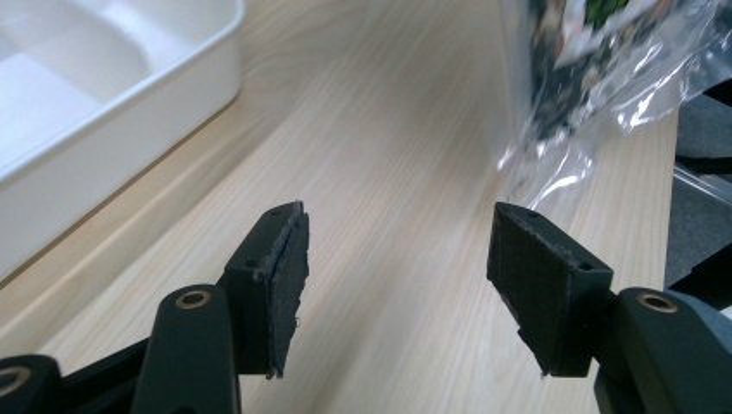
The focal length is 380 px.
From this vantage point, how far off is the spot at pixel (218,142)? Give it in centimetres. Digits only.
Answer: 19.5
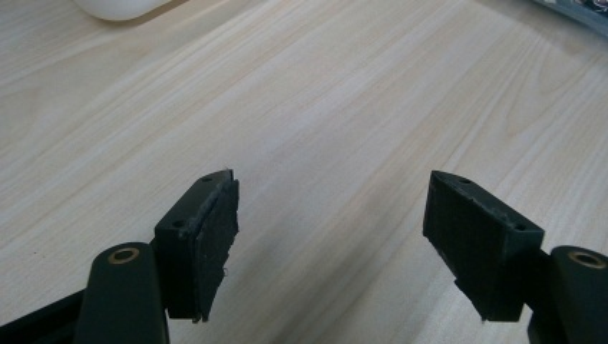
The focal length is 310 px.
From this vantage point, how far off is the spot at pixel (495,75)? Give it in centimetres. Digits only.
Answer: 17.5
